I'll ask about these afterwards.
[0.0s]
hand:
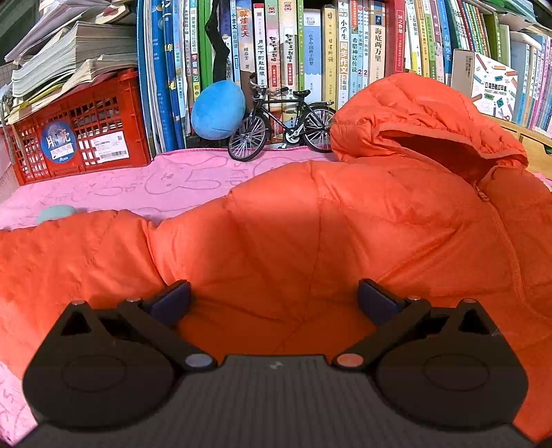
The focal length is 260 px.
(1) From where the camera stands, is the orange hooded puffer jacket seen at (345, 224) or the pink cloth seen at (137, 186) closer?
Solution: The orange hooded puffer jacket
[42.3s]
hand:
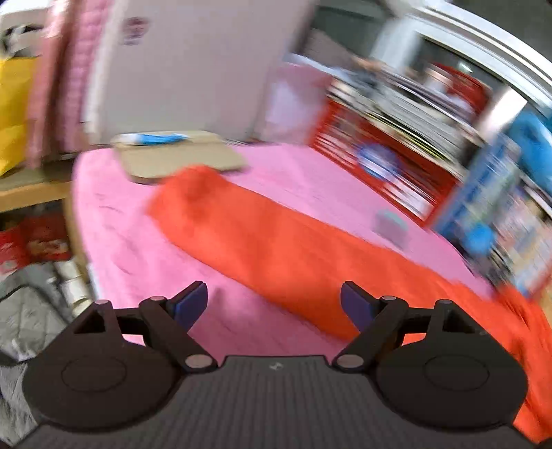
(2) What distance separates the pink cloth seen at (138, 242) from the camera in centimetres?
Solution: Approximately 18.5 cm
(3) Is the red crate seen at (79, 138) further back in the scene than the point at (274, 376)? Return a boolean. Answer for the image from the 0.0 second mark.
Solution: True
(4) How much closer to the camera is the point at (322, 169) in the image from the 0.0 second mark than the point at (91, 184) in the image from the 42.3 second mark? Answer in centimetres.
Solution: 5.8 cm
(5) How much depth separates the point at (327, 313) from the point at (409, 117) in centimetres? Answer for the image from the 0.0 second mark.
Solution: Approximately 8.1 cm
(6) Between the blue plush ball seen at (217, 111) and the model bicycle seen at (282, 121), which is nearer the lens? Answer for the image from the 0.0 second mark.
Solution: The blue plush ball
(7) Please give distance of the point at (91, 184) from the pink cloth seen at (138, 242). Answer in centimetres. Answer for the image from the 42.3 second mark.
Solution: Approximately 9.8 cm
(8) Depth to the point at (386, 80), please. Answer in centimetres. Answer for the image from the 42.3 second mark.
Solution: Approximately 46.3 cm
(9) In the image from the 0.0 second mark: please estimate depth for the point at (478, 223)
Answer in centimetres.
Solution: Approximately 13.8 cm
